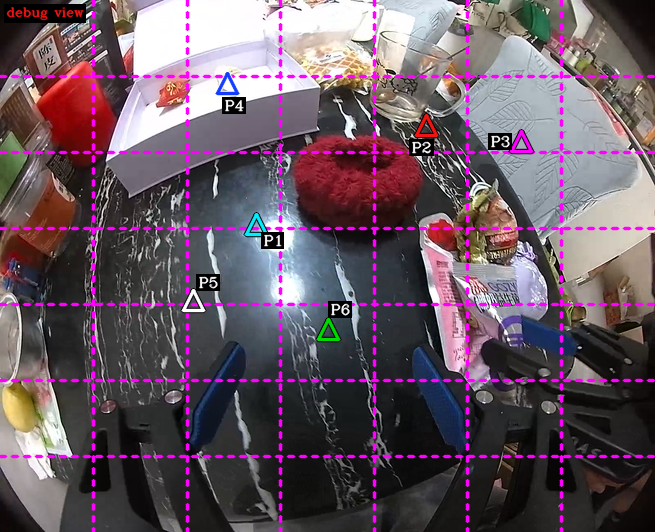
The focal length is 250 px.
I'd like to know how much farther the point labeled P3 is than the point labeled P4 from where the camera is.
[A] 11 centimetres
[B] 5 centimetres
A
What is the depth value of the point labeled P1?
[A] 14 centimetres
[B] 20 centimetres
B
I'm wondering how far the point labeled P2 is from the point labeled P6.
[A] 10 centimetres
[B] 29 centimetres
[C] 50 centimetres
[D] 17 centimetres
B
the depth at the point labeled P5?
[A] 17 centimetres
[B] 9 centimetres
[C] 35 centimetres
A
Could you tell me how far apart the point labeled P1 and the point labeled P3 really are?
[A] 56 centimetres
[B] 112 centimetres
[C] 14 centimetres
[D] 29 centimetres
A
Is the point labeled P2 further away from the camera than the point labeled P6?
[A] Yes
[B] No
A
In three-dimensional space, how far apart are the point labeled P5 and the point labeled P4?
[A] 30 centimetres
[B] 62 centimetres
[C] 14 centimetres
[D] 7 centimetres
A
